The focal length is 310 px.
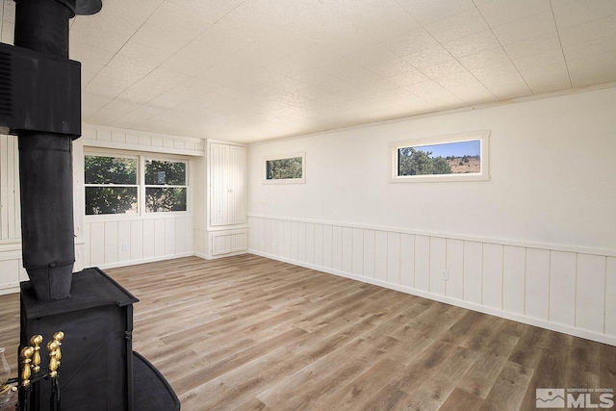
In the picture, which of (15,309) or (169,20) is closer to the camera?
(169,20)

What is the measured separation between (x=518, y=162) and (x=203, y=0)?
3.44 metres

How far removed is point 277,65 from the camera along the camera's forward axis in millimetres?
2596

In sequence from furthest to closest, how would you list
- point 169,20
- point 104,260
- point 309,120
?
point 104,260 → point 309,120 → point 169,20

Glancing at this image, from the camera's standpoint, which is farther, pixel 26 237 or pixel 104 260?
pixel 104 260

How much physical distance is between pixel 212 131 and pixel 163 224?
2.26 meters

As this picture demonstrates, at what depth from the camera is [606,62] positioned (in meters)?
2.48

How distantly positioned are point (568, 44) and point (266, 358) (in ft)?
10.7

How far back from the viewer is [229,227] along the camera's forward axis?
6.68 m

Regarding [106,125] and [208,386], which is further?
[106,125]

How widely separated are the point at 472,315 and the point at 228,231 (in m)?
4.71

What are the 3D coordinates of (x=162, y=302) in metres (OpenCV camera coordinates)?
(-1.81, 1.21, 3.90)

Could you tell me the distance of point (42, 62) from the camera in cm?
143

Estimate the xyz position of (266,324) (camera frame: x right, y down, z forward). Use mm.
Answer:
(-439, 1252, 3293)

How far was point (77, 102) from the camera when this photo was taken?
1.53 m

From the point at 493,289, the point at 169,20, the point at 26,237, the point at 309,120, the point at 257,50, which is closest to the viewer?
the point at 26,237

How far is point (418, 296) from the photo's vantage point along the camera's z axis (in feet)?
13.9

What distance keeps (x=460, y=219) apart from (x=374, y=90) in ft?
6.36

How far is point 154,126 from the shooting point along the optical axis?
201 inches

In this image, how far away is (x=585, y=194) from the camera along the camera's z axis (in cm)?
308

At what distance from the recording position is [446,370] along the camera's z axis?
2.48 meters

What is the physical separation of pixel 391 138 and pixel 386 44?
2.44 m

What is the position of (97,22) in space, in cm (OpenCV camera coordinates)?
(-129, -112, 192)
